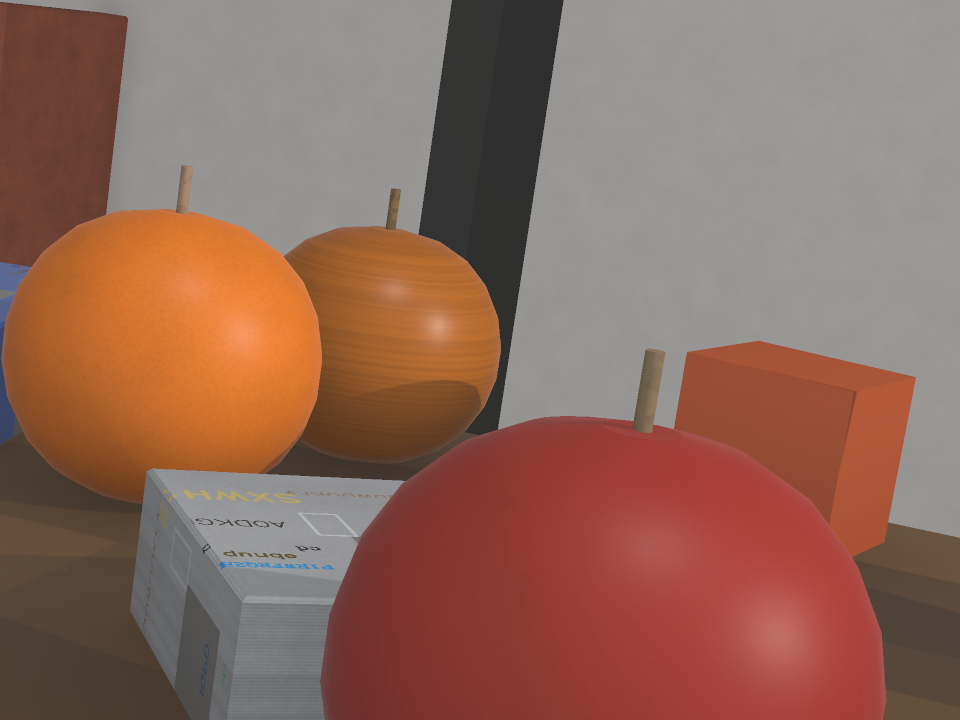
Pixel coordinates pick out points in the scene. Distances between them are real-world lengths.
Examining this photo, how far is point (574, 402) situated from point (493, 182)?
1.859 m

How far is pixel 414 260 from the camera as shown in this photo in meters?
0.452

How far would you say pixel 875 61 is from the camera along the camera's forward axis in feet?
10.176

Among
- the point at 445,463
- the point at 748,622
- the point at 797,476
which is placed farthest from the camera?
the point at 797,476

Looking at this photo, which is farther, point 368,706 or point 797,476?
point 797,476

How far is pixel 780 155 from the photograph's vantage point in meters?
3.143

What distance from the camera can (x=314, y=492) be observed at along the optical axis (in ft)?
1.081

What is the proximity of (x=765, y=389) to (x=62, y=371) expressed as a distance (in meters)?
0.163

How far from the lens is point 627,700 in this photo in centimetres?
20.4

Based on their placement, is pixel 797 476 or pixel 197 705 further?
pixel 797 476

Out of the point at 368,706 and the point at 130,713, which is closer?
the point at 368,706

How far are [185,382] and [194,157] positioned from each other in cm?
293.1

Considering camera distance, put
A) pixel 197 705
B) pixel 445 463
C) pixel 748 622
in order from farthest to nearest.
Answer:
pixel 197 705 > pixel 445 463 > pixel 748 622

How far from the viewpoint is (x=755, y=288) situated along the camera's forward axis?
10.443 feet

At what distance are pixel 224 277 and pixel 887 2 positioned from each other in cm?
285.5

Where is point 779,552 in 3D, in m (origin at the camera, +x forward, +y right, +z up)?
(0.217, 0.035, -0.022)

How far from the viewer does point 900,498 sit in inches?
126.52

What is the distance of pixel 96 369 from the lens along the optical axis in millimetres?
374

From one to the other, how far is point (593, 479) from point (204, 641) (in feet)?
0.300

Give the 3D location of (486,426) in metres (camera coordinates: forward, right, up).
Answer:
(1.522, 0.005, -0.054)

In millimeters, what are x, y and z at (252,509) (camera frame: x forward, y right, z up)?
(313, -38, -25)

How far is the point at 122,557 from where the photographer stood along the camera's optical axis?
0.367m

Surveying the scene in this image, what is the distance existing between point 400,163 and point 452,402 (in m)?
2.786
